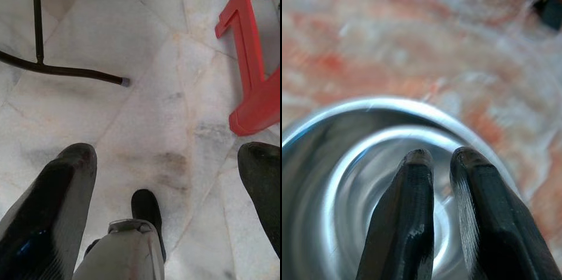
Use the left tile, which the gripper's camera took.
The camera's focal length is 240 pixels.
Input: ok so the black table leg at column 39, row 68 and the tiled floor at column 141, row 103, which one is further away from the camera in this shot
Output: the tiled floor
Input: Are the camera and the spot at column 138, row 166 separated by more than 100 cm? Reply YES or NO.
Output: NO
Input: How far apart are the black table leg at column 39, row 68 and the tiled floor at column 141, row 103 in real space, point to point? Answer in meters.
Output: 0.28 m
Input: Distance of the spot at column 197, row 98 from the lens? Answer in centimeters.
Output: 68 cm
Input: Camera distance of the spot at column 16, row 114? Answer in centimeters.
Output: 72 cm
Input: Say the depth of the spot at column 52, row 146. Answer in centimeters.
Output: 70 cm
